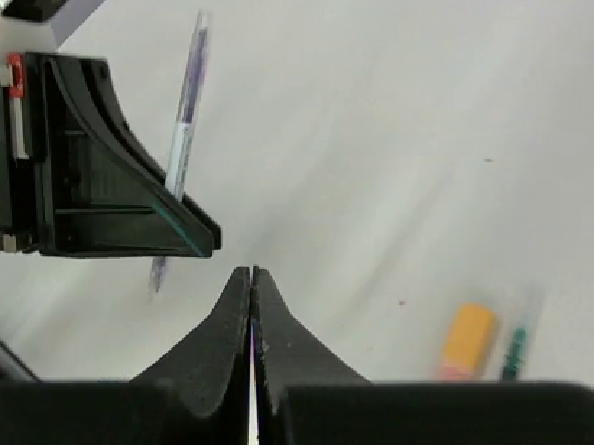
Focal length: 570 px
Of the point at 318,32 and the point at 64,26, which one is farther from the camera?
point at 64,26
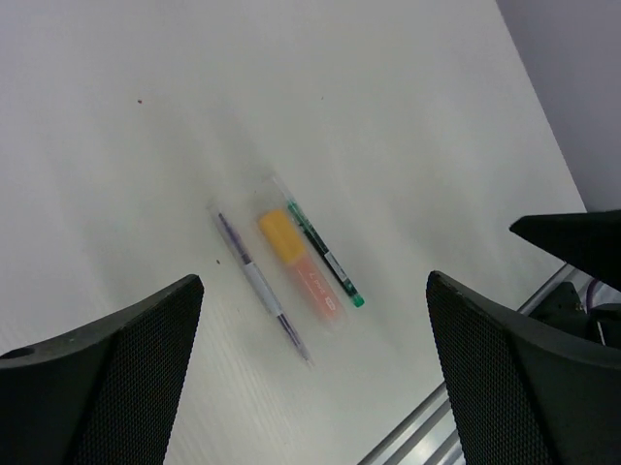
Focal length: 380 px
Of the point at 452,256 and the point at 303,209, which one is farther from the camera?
point at 452,256
